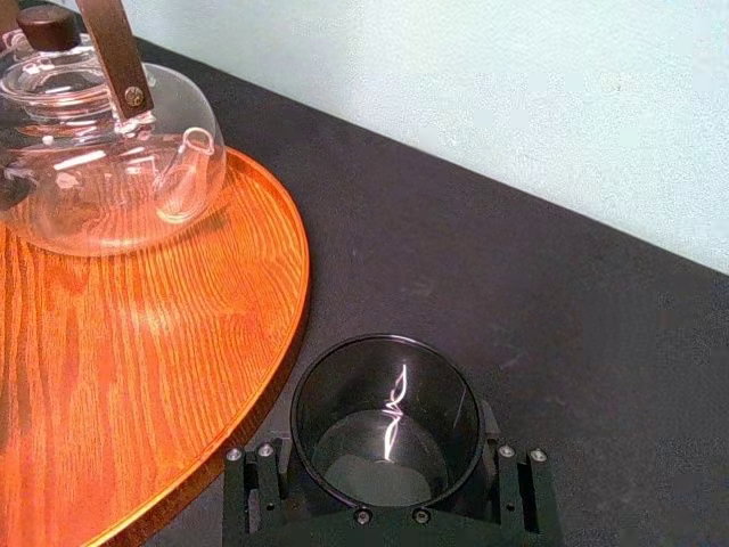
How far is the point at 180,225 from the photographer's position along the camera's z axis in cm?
27.0

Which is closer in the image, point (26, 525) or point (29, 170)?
point (26, 525)

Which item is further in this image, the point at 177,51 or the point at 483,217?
the point at 177,51

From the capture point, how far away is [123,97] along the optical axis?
0.724 ft

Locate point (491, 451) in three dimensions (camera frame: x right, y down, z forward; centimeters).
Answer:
(4.4, 6.0, 15.7)

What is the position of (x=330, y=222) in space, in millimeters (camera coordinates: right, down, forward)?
(-25, -40, 315)

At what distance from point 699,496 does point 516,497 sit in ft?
0.360

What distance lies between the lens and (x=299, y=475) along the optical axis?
15.2 cm

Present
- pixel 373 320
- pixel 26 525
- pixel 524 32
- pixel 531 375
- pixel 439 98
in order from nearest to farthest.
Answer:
pixel 26 525
pixel 531 375
pixel 373 320
pixel 524 32
pixel 439 98

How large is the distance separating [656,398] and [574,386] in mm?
40

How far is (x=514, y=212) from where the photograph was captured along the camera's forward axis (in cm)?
32.7

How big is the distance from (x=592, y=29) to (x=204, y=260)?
0.881ft

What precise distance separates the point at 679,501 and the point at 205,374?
0.728 feet

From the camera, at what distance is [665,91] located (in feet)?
0.826

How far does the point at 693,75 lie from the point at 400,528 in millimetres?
272

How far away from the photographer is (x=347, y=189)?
1.126 feet

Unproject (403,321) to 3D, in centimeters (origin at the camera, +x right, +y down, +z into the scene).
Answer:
(2.1, 2.3, 25.4)

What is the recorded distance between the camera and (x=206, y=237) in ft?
0.969

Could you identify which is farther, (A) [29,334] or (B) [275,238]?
(B) [275,238]

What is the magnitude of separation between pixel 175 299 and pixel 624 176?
0.292 m

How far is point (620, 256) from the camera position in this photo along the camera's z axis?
29.4 cm

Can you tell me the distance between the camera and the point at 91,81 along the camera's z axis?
239 millimetres

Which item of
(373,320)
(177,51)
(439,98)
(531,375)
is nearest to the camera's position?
(531,375)
